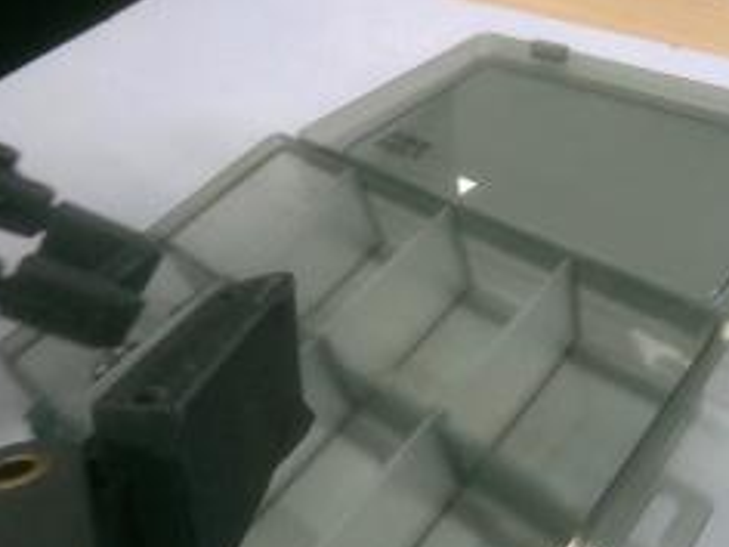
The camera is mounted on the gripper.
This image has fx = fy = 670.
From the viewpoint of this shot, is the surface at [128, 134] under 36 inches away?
Yes
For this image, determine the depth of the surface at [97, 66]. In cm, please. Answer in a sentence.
The surface at [97, 66] sits 47.4 centimetres from the camera.
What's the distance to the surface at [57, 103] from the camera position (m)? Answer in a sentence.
The surface at [57, 103] is at a depth of 0.452 metres.
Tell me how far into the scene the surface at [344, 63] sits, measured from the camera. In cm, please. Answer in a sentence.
The z-distance from the camera to the surface at [344, 63] is 39.8 centimetres.
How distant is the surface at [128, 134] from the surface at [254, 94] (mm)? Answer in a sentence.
In the real scene, the surface at [254, 94] and the surface at [128, 134] are separated by 74 millimetres, point to point.
